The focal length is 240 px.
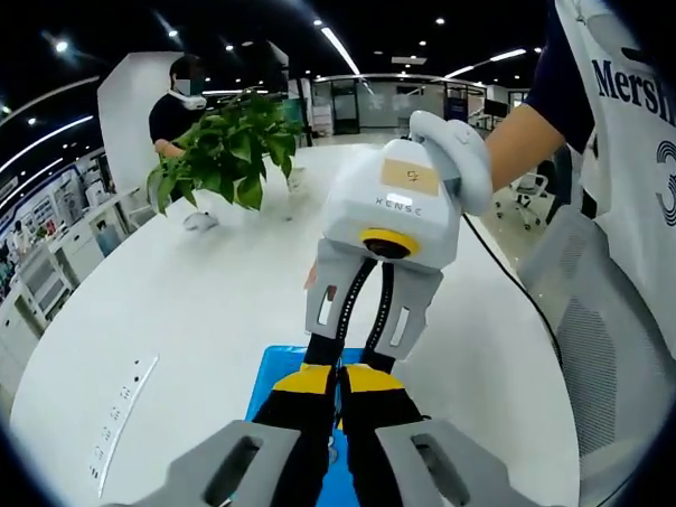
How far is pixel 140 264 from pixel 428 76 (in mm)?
6802

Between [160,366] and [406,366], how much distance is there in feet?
1.113

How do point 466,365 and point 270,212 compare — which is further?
point 270,212

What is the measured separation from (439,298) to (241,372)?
0.293 meters

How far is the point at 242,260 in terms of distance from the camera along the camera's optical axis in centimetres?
45.1

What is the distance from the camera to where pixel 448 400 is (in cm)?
19.8

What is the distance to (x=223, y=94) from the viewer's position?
371.7 cm

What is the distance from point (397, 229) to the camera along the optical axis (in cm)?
9.4

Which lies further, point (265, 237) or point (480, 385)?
point (265, 237)

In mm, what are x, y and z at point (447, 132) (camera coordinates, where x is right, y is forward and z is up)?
(52, 94, 58)

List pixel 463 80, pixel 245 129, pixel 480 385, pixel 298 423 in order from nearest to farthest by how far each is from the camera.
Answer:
pixel 298 423 → pixel 480 385 → pixel 245 129 → pixel 463 80

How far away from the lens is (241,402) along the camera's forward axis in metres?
0.213

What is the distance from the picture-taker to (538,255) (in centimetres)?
30.6

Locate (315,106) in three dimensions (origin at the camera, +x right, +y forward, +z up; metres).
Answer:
(-0.618, 5.589, 4.040)

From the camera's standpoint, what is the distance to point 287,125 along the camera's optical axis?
49.9 centimetres

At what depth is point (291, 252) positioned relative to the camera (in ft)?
1.508

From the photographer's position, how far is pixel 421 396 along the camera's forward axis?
20.8cm

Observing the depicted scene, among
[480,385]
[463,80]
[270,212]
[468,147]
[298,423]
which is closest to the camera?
[298,423]

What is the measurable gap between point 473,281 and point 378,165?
33.5cm

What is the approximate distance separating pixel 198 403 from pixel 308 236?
1.252 feet

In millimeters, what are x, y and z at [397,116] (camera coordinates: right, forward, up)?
(1603, 5430, 3661)

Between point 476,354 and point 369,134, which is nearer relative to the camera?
point 476,354

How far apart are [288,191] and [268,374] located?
65.5 cm
